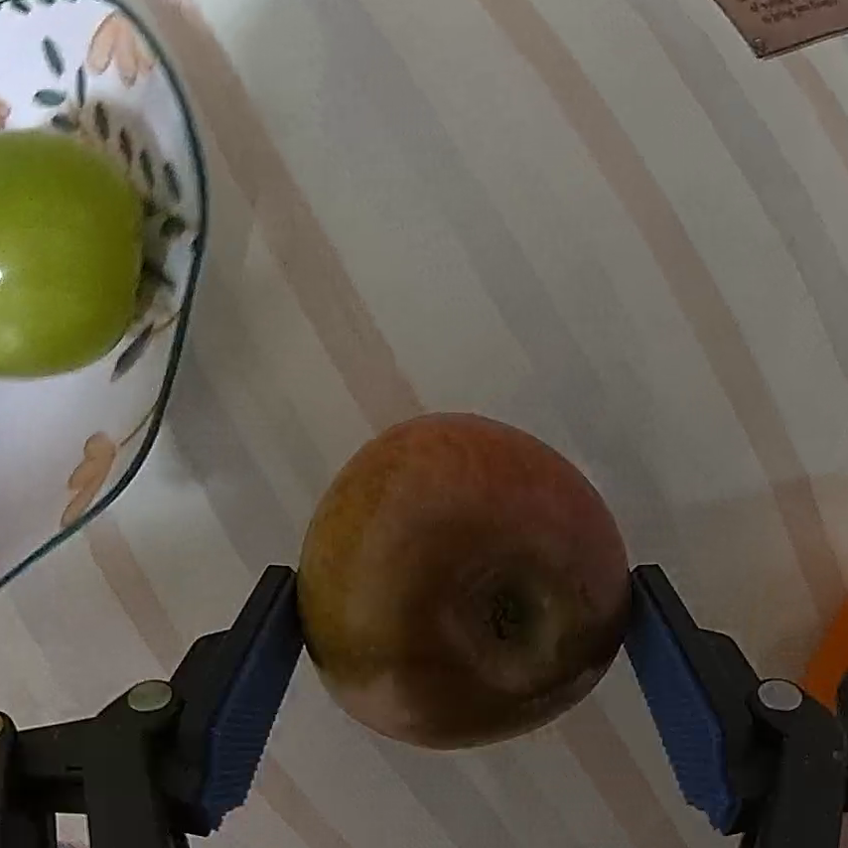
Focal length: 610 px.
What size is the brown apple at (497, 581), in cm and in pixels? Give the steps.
Physical size ≈ 5.6 cm
Edges: (299, 581), (628, 581)
Apparent size = 628 − 299 = 329 px
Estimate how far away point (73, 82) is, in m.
0.121
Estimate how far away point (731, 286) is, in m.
0.147
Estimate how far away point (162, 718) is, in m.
0.066
